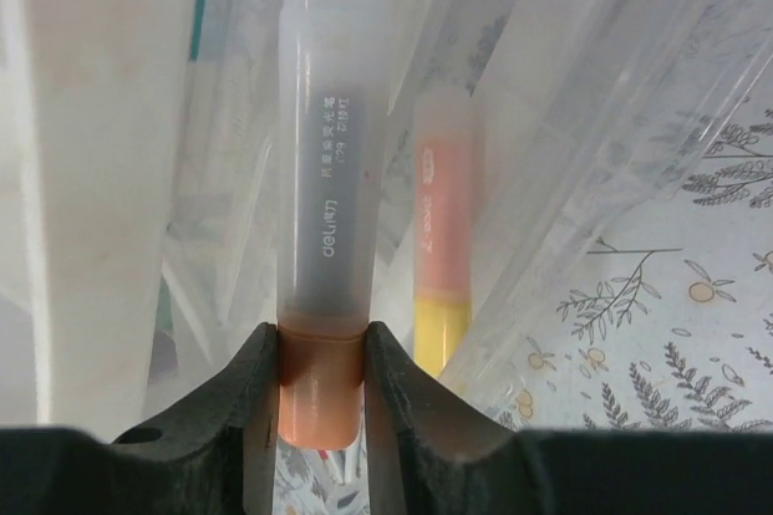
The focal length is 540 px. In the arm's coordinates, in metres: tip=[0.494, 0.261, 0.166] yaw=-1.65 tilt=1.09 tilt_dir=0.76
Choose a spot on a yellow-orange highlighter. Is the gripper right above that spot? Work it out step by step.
Yellow-orange highlighter: pixel (440, 200)
Where the gripper would land: (617, 259)
Offset right in the picture ~ -0.022 m
Offset up in the picture ~ 0.030 m
Picture right, in the arm's axes = (cos(yaw), sin(yaw)) = (cos(-1.65), sin(-1.65)) = (-0.079, -0.997)
Picture up, in the arm's axes = (-sin(yaw), cos(yaw)) = (0.997, -0.079)
Move = offset right * picture right + offset up * picture up = -0.022 * (-0.079, -0.997) + 0.030 * (0.997, -0.079) = (0.032, 0.020) m
New position = tip + move = (0.494, 0.261) + (0.032, 0.020) = (0.526, 0.281) m
Distance to move = sqrt(0.032**2 + 0.020**2) = 0.038 m
Lined up (within 0.02 m)? 0.038 >= 0.02, so no
